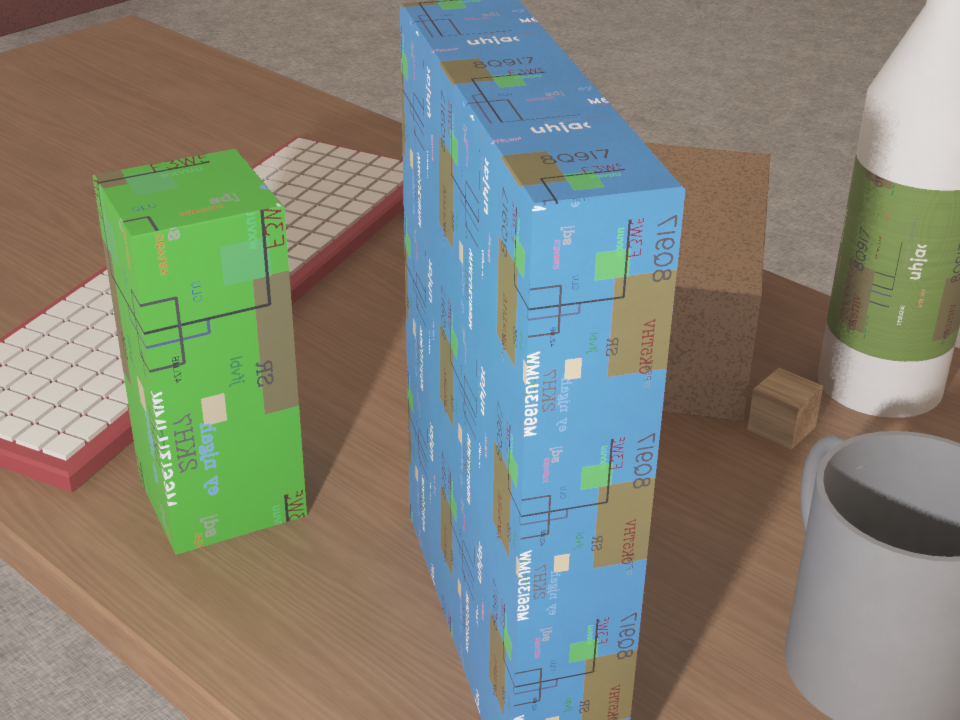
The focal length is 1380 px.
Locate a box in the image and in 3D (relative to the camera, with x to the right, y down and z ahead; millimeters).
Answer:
[206,343], at (-130, -8, 656)

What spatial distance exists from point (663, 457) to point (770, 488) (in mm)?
63

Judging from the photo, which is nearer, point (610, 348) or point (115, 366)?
point (610, 348)

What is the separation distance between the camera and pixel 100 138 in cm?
114.2

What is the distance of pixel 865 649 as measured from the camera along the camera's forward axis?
0.596m

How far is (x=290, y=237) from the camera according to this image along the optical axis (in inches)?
38.06

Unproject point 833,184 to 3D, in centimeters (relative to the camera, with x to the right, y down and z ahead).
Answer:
(72.5, -36.0, 283.1)

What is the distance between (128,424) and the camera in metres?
0.786

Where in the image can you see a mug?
(873, 592)

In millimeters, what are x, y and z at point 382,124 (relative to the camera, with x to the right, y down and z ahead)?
(-83, -200, 1173)

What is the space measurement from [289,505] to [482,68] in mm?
297

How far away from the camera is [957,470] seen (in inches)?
24.80

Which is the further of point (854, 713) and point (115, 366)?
point (115, 366)

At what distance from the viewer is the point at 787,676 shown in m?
0.647

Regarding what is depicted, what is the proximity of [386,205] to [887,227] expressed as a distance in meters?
0.390

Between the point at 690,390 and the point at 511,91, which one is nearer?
the point at 511,91

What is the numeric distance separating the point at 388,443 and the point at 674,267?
1.204 ft

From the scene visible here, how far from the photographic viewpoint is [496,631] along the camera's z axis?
1.856 feet

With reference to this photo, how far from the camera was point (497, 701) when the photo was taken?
583 mm
